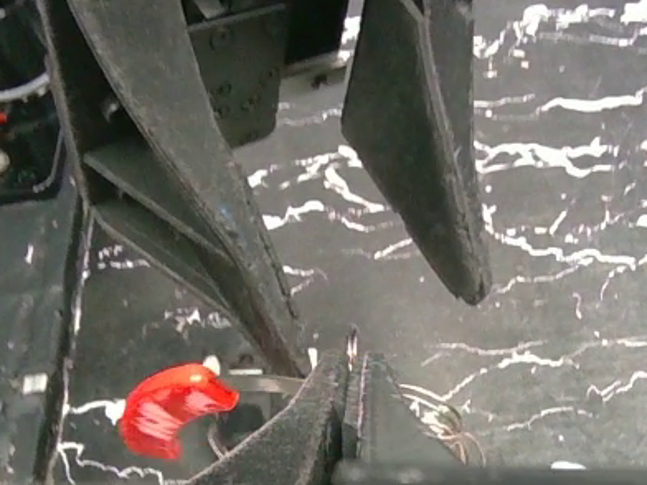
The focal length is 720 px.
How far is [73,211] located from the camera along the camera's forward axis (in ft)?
1.283

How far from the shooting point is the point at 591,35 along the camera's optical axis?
0.455 metres

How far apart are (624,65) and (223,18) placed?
0.336m

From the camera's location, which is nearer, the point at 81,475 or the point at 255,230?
the point at 255,230

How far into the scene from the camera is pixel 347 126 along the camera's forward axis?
22.3cm

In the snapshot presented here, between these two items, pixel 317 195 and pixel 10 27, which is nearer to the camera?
pixel 317 195

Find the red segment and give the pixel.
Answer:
[174,406]

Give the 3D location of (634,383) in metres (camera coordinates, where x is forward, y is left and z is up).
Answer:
(0.293, -0.134, -0.061)

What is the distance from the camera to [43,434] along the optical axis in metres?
0.307

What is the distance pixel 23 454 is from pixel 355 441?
253 millimetres

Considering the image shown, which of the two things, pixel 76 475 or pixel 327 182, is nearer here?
pixel 76 475

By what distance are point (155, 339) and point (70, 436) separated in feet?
0.181

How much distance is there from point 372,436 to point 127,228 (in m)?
0.123

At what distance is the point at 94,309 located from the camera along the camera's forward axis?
1.137ft

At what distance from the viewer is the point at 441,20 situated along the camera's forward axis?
0.175 meters

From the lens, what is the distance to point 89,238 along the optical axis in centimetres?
37.6

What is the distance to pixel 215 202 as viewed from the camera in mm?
156

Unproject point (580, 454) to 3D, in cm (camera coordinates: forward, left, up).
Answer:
(27.6, -10.3, -8.5)
